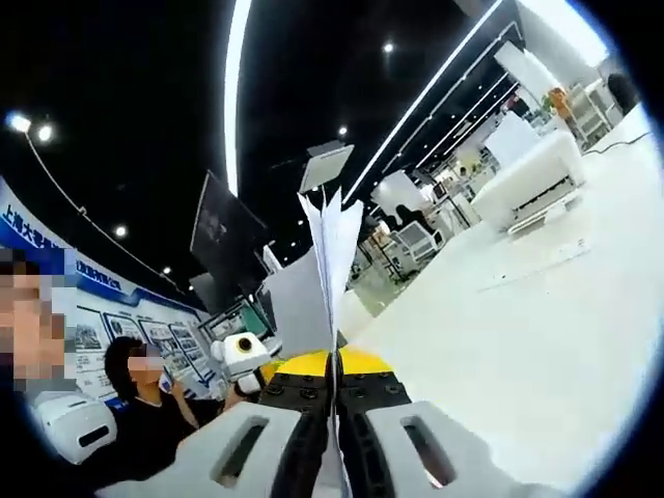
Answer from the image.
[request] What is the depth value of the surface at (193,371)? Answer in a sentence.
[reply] The distance from the camera to the surface at (193,371) comes out to 2.471 m.
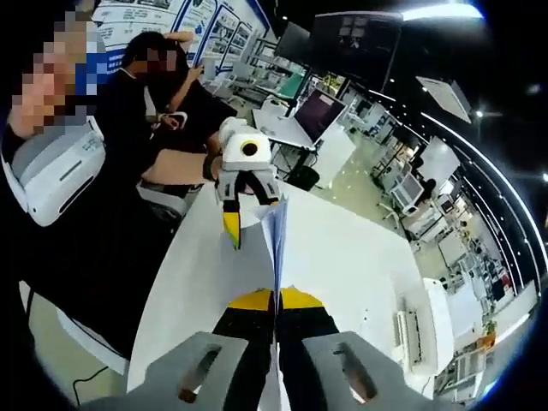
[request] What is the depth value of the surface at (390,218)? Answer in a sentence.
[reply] The distance from the camera to the surface at (390,218) comes out to 3.075 m.
